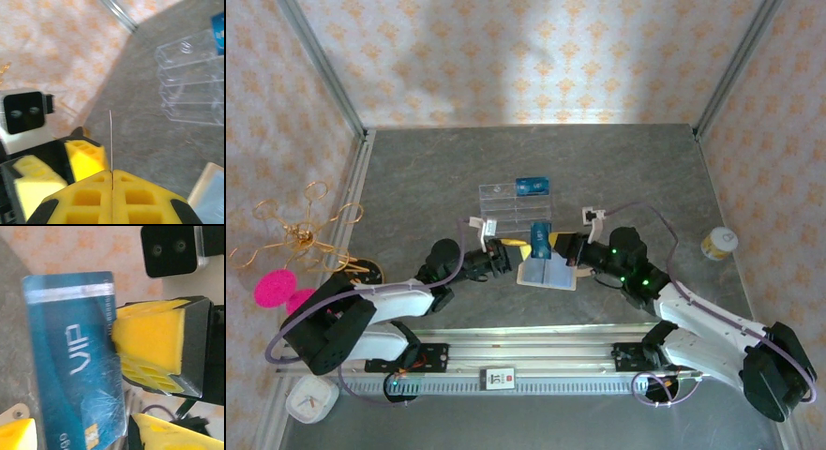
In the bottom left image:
**Determine the left-right offset of the blue card at pixel (71,370) from the fingertips. Report lengths in centimetres.**
Left by 0.6 cm.

**How far away along the pointing direction is the blue card at pixel (71,370) from the gripper fingertips? Report lengths in centimetres.**
Approx. 2.5 cm.

